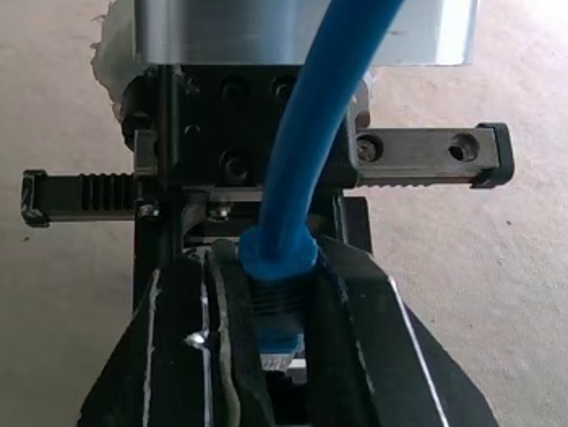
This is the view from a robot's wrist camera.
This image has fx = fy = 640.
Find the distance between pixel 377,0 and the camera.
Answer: around 56 mm
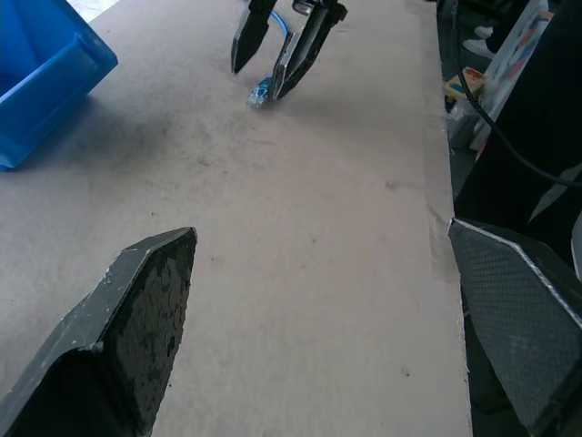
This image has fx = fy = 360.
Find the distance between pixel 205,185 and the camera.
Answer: around 219 mm
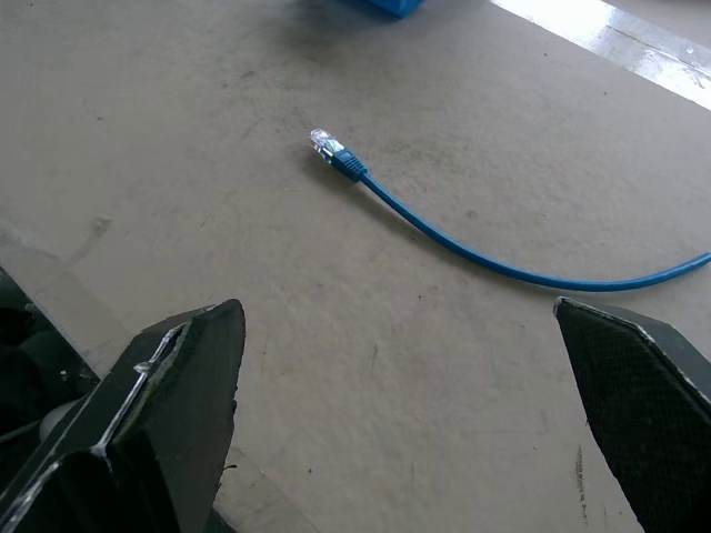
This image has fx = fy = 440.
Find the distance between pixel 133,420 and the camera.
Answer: around 58 mm
